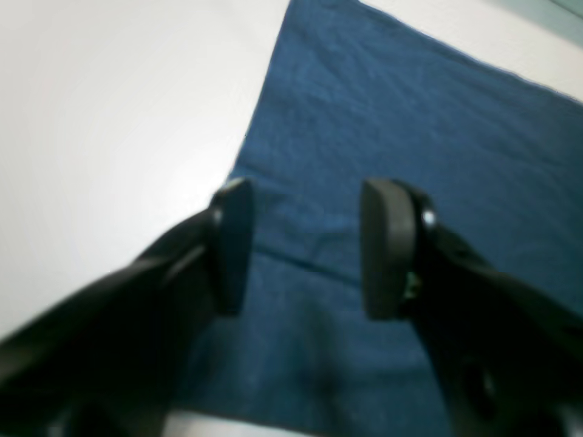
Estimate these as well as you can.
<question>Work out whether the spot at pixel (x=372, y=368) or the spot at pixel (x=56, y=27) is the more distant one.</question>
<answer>spot at pixel (x=56, y=27)</answer>
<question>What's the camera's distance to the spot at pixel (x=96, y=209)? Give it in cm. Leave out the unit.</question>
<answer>19.0</answer>
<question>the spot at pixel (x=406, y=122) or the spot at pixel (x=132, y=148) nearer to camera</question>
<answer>spot at pixel (x=132, y=148)</answer>
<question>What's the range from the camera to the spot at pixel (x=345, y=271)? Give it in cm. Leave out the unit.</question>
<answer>20.0</answer>
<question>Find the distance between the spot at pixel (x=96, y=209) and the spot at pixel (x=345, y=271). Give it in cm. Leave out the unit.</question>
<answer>14.6</answer>
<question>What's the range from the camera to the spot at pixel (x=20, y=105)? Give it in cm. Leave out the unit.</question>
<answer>20.5</answer>
